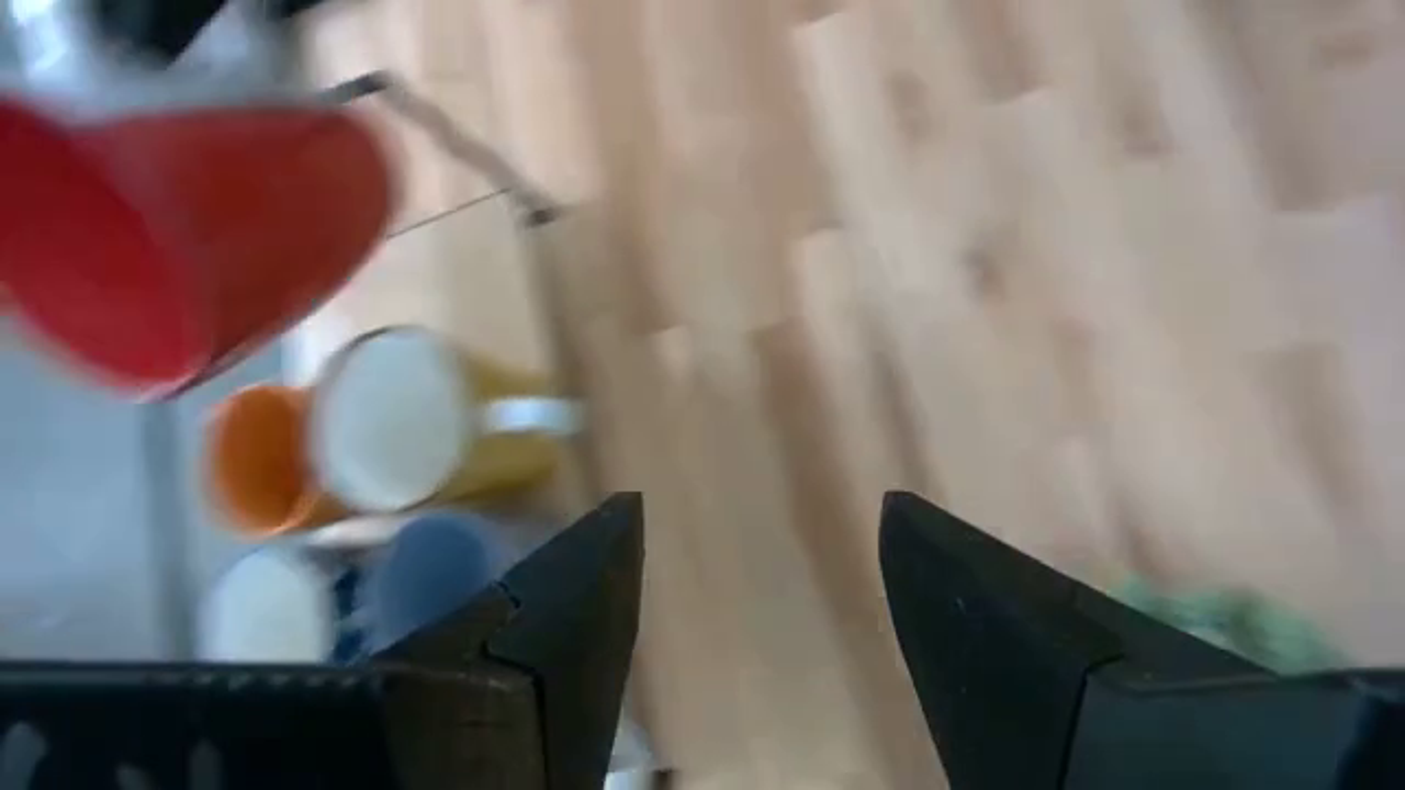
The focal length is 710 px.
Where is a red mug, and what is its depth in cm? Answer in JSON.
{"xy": [192, 218], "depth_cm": 17.2}
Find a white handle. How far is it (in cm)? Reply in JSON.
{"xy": [514, 415], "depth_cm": 34.0}
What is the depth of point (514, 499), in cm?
44.8
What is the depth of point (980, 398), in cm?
42.1
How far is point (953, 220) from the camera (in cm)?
43.7
